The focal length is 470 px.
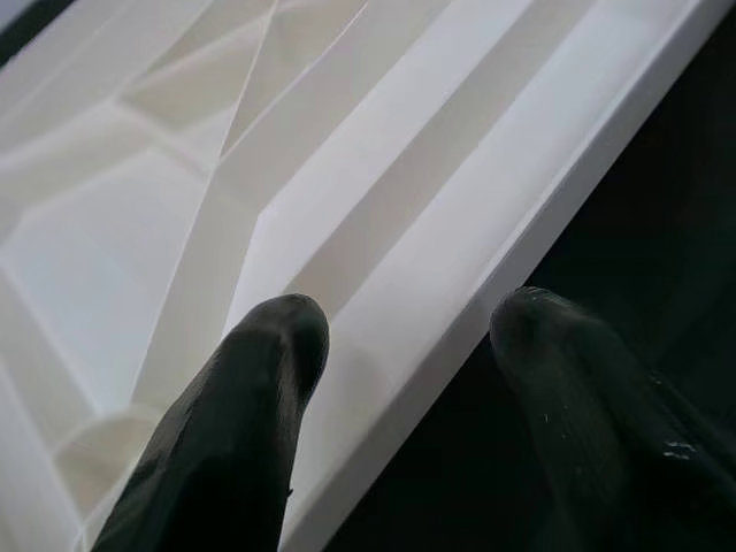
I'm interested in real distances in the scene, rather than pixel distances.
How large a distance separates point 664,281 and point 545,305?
81 millimetres

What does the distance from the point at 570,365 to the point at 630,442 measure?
0.59 inches

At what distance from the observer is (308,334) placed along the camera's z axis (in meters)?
0.082

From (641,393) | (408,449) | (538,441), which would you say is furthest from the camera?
(408,449)

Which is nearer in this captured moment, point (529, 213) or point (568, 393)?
point (568, 393)

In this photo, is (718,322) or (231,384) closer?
(231,384)

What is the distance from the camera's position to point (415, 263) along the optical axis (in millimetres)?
151

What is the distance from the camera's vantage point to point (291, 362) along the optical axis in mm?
74

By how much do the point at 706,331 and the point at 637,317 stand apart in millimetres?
18

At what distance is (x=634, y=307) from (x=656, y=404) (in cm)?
9.2

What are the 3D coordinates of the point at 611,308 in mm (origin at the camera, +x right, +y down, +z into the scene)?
(73, 10, 142)

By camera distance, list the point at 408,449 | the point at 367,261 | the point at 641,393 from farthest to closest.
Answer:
the point at 367,261, the point at 408,449, the point at 641,393

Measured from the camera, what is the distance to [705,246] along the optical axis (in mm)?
144

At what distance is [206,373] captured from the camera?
0.068m

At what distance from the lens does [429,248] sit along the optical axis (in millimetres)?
154

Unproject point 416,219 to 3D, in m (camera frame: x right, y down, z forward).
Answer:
(0.015, -0.019, 0.161)

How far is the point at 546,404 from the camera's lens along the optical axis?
7.7cm

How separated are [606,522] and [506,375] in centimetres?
3.6

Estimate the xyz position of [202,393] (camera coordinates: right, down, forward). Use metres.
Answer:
(-0.023, 0.016, 0.064)

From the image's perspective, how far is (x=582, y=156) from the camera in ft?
0.441

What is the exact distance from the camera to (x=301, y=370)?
0.079m

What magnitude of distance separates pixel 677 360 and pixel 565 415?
0.286 ft

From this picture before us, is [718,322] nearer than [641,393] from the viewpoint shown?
No
